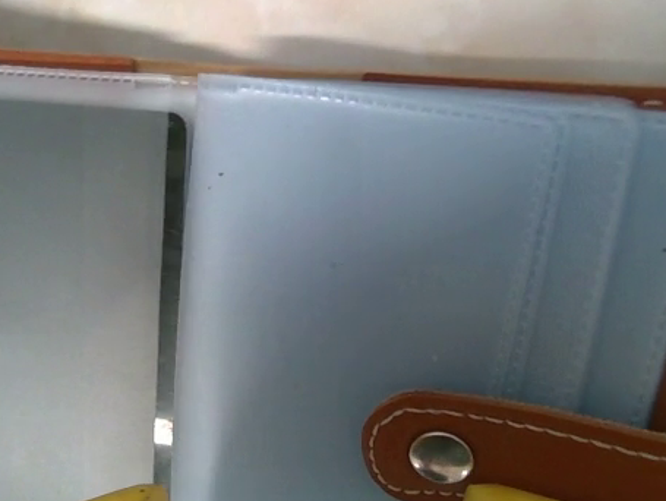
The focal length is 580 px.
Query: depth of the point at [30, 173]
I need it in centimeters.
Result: 10.4 centimeters
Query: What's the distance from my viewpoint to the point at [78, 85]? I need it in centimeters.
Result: 10.0 centimeters
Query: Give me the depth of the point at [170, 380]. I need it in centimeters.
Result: 10.3 centimeters
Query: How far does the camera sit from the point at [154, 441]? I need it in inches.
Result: 4.2 inches
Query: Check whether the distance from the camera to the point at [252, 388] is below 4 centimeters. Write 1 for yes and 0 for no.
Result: 0
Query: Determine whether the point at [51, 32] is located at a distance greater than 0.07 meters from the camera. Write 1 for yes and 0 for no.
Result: 1
